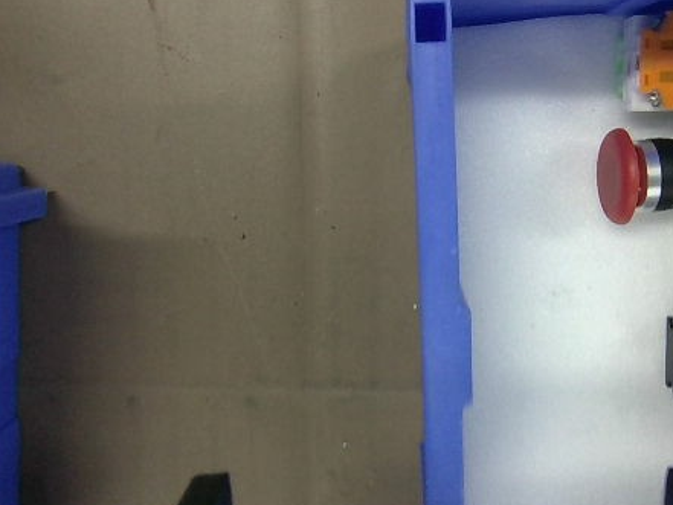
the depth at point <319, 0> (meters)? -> 0.318 meters
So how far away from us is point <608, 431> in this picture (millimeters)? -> 318 millimeters
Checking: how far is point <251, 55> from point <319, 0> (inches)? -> 1.6 inches
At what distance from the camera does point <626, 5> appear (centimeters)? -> 26.5 centimeters
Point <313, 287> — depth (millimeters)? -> 341 millimeters
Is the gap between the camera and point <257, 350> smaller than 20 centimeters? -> no
